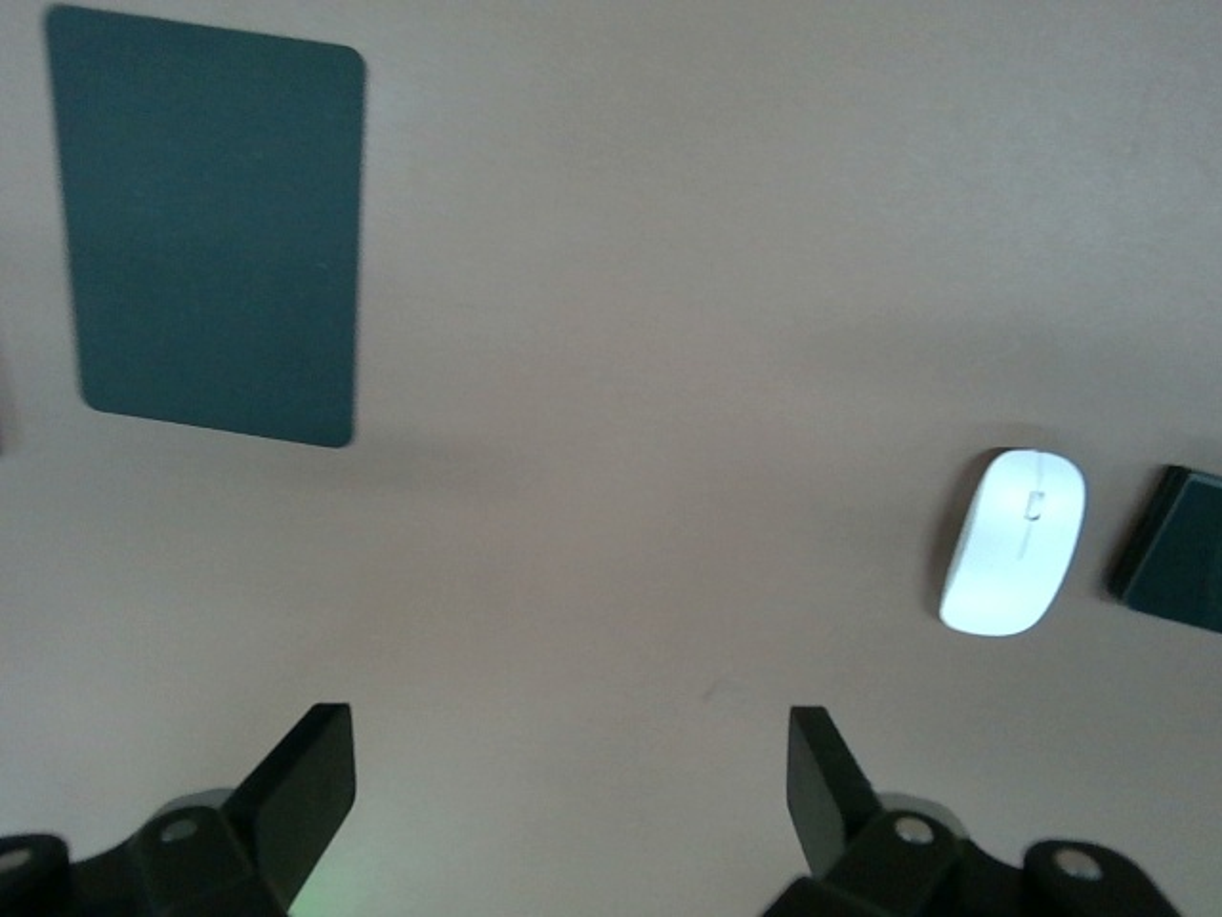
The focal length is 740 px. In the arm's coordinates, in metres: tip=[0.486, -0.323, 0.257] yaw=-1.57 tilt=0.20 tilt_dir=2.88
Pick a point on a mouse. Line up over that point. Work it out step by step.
Mouse: at (1016, 545)
Where the gripper would land: (622, 445)
Offset right in the picture ≈ 0.212 m
Offset up in the picture ≈ -0.051 m
Picture right, in the arm's axes = (cos(yaw), sin(yaw)) = (cos(-1.57), sin(-1.57)) = (0.001, -1.000)
Picture up, in the arm's axes = (-sin(yaw), cos(yaw)) = (1.000, 0.001)
Move = offset right × picture right + offset up × picture up = 0.212 × (0.001, -1.000) + (-0.051) × (1.000, 0.001) = (-0.051, -0.212) m
Target = tip + move = (0.486, -0.323) + (-0.051, -0.212) = (0.435, -0.535) m
Length of the move = √((-0.051)² + (-0.212)²) = 0.218 m
Lined up before the move (within 0.02 m)? 0.218 ≥ 0.02, so no
